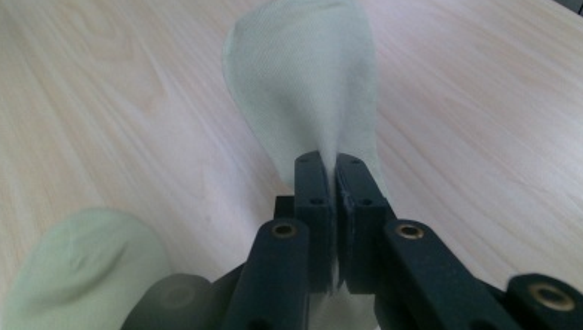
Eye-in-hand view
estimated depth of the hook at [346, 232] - Not in view.
depth at the sock at [79, 272] - 18 centimetres.
